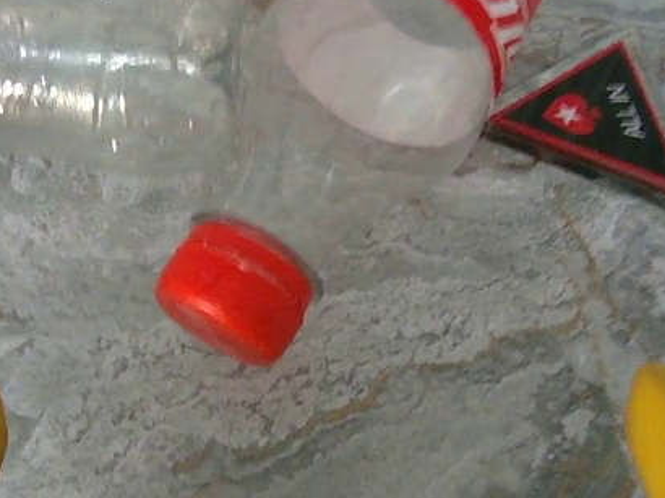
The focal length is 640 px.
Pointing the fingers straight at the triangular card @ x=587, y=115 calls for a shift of 83mm to the right and 3mm up.
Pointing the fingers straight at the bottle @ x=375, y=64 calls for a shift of 14mm to the right and 31mm up.
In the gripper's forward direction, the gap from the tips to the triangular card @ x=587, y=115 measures 109mm.
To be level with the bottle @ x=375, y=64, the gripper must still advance 68mm.
